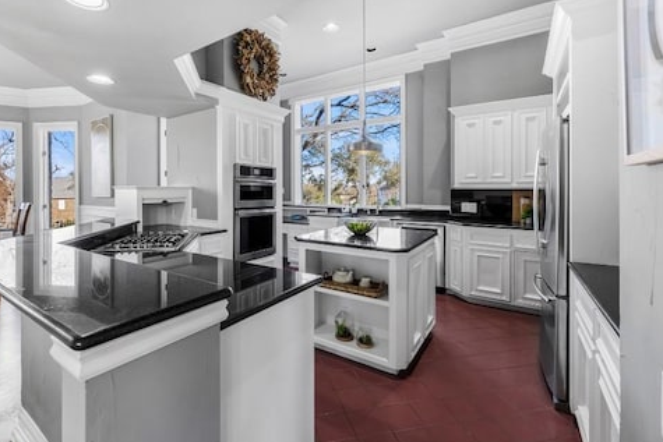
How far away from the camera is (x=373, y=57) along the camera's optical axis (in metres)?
5.26

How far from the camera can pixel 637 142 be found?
775mm

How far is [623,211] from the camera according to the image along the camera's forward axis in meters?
0.91

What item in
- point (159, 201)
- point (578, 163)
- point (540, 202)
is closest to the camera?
point (578, 163)

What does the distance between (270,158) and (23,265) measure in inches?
126

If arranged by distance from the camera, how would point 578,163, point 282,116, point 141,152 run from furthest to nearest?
point 141,152
point 282,116
point 578,163

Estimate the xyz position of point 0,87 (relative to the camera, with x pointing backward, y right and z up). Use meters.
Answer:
(-5.17, -5.23, 2.11)

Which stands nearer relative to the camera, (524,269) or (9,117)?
(524,269)

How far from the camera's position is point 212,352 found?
88cm

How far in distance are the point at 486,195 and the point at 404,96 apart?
1.97 meters

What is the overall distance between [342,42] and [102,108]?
3802 millimetres

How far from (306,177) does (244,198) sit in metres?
2.90

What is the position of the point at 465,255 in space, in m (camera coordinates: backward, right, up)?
(-4.22, 1.47, -0.39)

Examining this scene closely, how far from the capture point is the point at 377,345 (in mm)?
2707

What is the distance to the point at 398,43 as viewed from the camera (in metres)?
4.80

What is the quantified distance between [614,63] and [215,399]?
2.39 metres

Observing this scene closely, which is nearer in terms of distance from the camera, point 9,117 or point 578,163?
point 578,163

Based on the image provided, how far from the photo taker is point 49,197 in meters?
5.68

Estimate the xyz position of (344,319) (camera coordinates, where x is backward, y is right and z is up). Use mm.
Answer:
(-2818, 79, -761)

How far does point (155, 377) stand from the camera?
0.74 metres

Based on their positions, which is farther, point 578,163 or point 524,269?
point 524,269

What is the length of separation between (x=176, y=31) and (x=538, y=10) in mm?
3847

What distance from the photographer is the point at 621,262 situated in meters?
0.91
